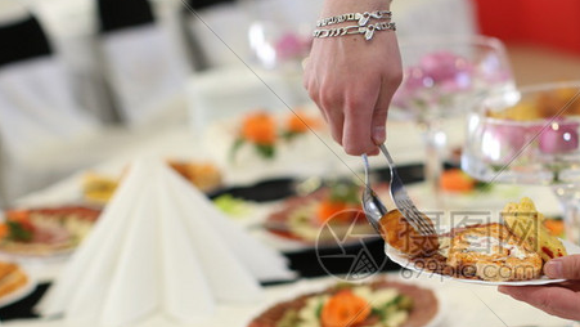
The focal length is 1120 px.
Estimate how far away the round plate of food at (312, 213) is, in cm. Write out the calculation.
Edge pixels: (261, 226), (360, 195)
Actual size ≈ 23.6 cm
Size in pixels = √((360 - 261)² + (226 - 195)²) = 104 px
Depth = focal length · actual size / size in pixels = 1120 · 23.6 / 104 = 254.2 cm
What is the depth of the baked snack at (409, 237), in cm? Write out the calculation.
Edge pixels: (380, 218), (436, 252)
Actual size ≈ 8.7 cm
Size in pixels = √((436 - 380)² + (252 - 218)²) = 66 px
Depth = focal length · actual size / size in pixels = 1120 · 8.7 / 66 = 147.6 cm
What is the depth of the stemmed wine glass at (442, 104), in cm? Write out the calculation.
Edge pixels: (439, 36), (438, 200)
Actual size ≈ 37.1 cm
Size in pixels = √((439 - 438)² + (200 - 36)²) = 164 px
Depth = focal length · actual size / size in pixels = 1120 · 37.1 / 164 = 253.4 cm
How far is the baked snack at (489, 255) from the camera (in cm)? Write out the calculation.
Edge pixels: (445, 261), (545, 262)
Actual size ≈ 12.5 cm
Size in pixels = √((545 - 445)² + (262 - 261)²) = 100 px
Depth = focal length · actual size / size in pixels = 1120 · 12.5 / 100 = 140.0 cm
